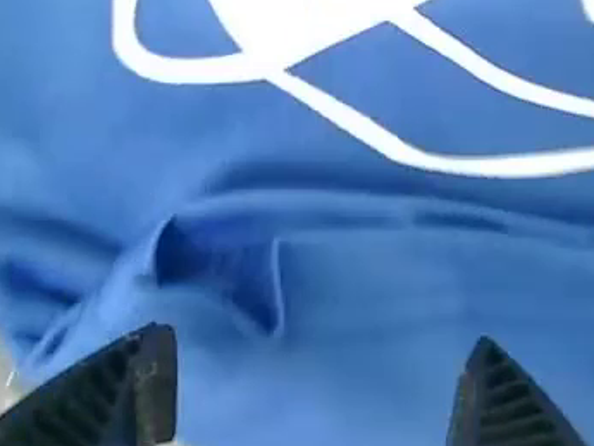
The estimated depth of pixel <331, 119> from the camera is 0.155 meters.
In this image, the depth of pixel <191, 264> is roughly 0.155 meters.
The distance between the camera and pixel <257, 169> comes out to 0.157 meters.
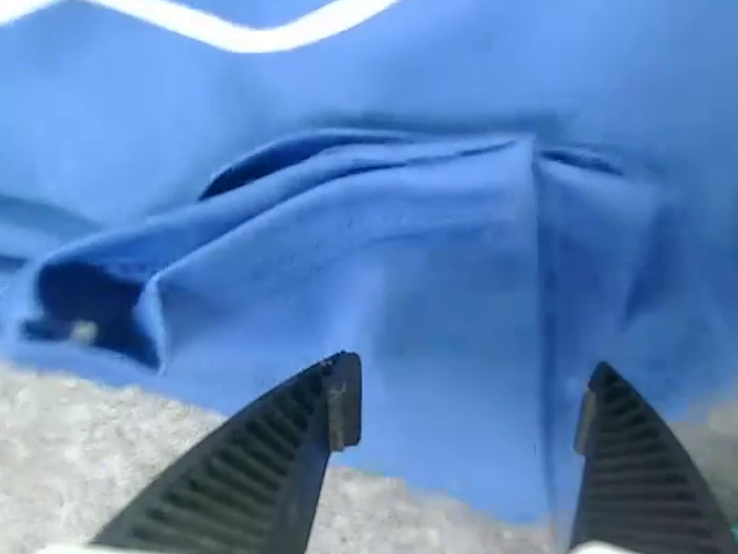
The estimated depth of pixel <696, 253> from the camera is 0.148 meters.
In this image, the depth of the bunched blue cloth at <398, 312> is roughly 0.147 meters.
The distance between the camera and pixel <513, 148> comes out to 0.136 meters.
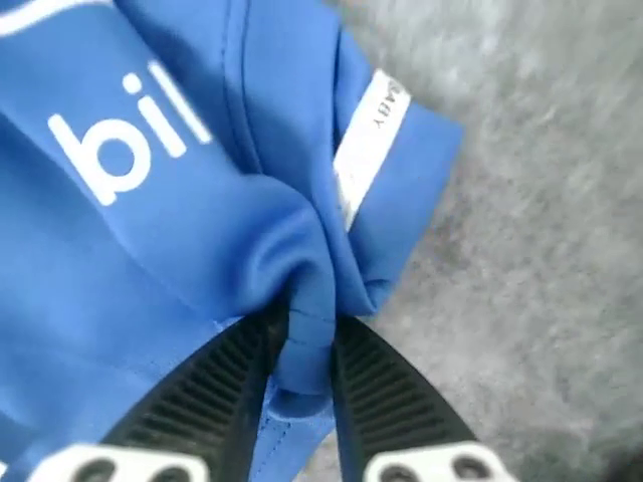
The estimated depth of the white label at <366, 141> from the camera is 0.116 meters.
In this image, the depth of pixel <536, 333> is roughly 0.150 meters.
The distance between the camera and pixel <412, 270> comes out to 0.143 meters.
